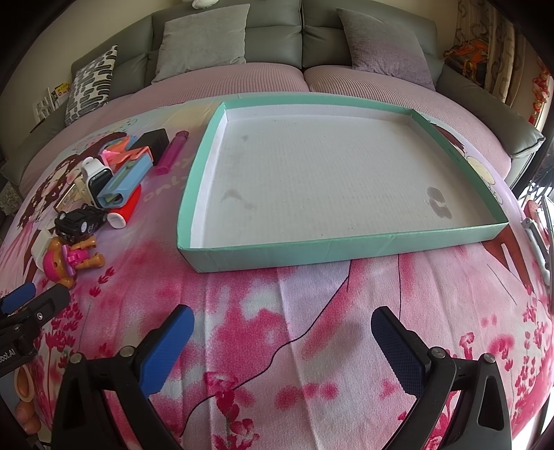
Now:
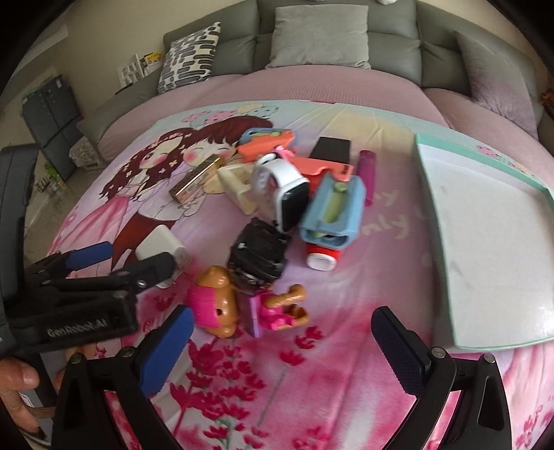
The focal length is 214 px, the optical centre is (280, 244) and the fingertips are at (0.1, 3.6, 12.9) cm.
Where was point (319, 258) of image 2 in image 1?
[112, 217]
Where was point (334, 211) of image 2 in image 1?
[119, 181]
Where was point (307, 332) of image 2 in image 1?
[106, 272]
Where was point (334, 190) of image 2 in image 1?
[127, 167]
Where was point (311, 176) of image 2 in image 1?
[118, 163]
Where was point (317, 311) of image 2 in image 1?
[114, 256]
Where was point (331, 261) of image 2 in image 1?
[120, 217]
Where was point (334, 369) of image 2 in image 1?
[114, 294]
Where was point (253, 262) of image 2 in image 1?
[65, 225]
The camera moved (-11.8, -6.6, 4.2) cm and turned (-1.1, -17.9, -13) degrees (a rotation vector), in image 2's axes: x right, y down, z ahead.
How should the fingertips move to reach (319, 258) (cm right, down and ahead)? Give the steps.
Match in image 1: (112, 217)
Lens distortion: too large to triangulate
Estimated depth ≈ 14.5 cm
Right of the camera = (x - centre x) · depth / focal length = (319 - 280) · 14.5 / 214 = 2.6 cm
Down from the camera = (y - centre y) · depth / focal length = (258 - 244) · 14.5 / 214 = 0.9 cm
From the fingertips = (right, down, depth) - fingertips = (2.6, 0.9, 14.5) - (0.1, 3.6, 12.9) = (2.5, -2.7, 1.6) cm
Is that point where the fingertips would close? no
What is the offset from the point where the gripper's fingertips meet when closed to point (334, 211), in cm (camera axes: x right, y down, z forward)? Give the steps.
Match in image 1: (119, 181)
Lens distortion: too large to triangulate
Estimated depth ≈ 14.4 cm
Right of the camera ≈ 3.8 cm
Down from the camera ≈ -2.3 cm
From the fingertips = (right, down, depth) - fingertips = (3.8, -2.3, 14.4) - (0.1, 3.6, 12.9) = (3.7, -5.9, 1.5) cm
Is that point where the fingertips would close? no
